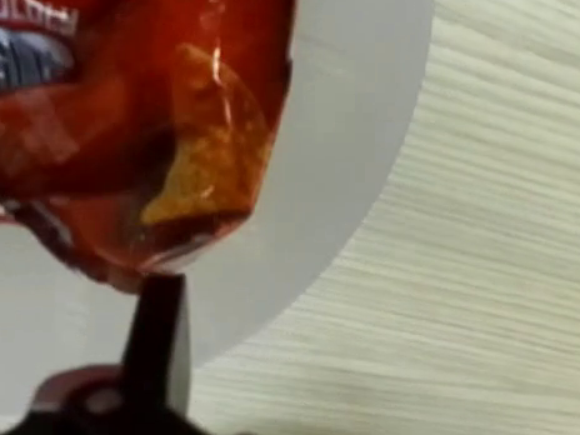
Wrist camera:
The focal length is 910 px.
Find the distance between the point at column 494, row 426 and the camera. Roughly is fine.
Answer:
Approx. 39 cm.
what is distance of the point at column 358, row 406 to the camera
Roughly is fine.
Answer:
Approx. 37 cm.
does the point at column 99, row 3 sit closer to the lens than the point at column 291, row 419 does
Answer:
Yes.
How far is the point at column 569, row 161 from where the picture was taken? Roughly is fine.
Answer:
Approx. 34 cm.
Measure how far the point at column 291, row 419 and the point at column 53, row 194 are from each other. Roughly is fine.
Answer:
Approx. 21 cm.
